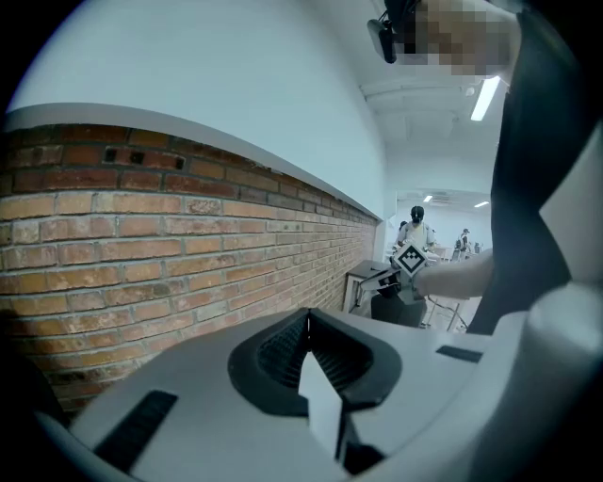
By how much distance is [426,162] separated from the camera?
6.701 ft

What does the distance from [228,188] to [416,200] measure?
6410 mm

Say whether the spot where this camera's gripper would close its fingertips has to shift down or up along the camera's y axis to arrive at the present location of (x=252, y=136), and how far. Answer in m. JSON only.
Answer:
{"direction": "up", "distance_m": 0.332}

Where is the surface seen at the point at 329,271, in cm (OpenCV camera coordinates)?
(20.7, 24.6, 111.2)

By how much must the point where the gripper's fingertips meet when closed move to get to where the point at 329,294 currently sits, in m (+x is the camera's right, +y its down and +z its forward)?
(0.216, 0.408, 1.067)

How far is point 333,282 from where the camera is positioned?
3.959 feet

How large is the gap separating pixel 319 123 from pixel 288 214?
0.454 meters

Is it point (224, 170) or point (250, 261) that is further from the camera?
point (250, 261)

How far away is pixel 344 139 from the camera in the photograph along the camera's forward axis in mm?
767

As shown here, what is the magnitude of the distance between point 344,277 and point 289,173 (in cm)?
120.0

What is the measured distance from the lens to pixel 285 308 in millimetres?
732

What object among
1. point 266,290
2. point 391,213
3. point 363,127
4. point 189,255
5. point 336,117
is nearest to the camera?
point 189,255

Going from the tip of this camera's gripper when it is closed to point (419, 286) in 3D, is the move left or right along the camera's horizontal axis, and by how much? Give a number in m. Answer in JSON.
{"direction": "right", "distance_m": 0.295}

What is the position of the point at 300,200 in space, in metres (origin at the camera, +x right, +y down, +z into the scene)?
(-0.017, -0.213, 0.725)

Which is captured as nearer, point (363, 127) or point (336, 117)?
point (336, 117)

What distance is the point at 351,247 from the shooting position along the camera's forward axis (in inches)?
59.38

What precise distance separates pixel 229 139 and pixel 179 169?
16.6 cm

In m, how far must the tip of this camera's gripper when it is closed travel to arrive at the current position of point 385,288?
0.351

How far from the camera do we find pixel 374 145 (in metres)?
1.529

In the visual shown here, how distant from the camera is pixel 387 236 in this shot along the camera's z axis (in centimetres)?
271.5

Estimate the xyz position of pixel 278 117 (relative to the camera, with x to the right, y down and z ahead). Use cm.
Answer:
(-7.9, -39.5, 36.6)

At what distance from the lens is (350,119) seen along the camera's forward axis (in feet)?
2.772

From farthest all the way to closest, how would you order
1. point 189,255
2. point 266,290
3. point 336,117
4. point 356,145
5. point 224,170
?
point 356,145
point 336,117
point 266,290
point 224,170
point 189,255

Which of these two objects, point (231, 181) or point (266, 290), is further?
point (266, 290)

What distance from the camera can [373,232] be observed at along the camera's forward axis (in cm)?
251.2

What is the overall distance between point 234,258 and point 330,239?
2.414 ft

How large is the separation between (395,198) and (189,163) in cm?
310.1
